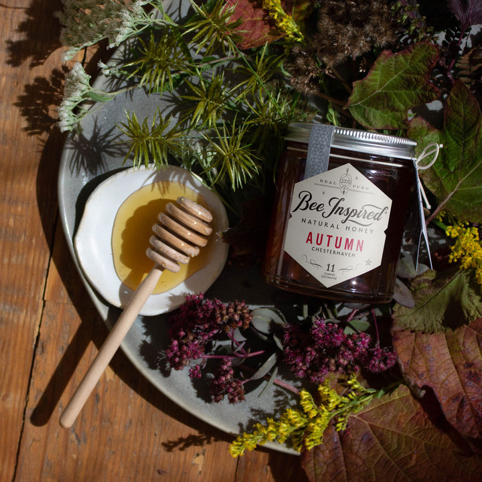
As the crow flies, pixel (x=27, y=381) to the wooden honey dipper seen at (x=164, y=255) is 14.2cm.
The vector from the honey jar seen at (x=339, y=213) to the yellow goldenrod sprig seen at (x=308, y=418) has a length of 12.9cm.
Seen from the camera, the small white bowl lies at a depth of 42.5cm.
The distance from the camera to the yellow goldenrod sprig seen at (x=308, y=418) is 40.2cm.
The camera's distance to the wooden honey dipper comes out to 40.3cm.
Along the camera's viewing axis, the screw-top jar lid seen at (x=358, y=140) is 36.2cm out.
